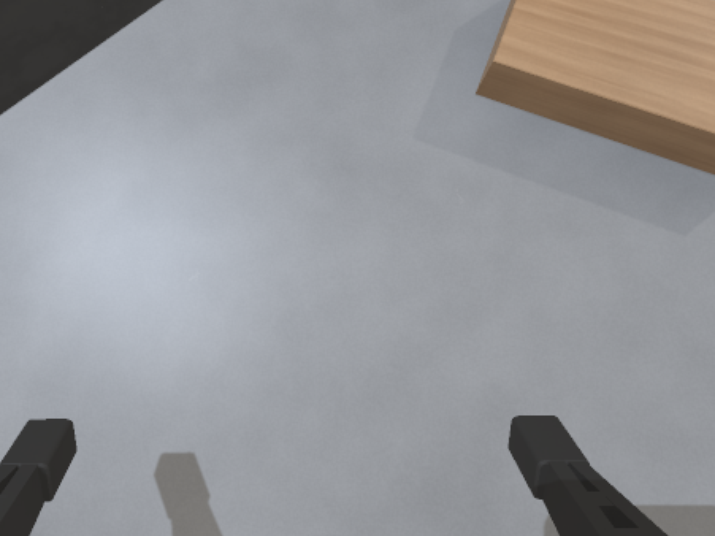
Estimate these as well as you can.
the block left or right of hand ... right
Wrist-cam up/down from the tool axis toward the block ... up
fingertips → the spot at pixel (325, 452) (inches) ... 2
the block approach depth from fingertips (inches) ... 3
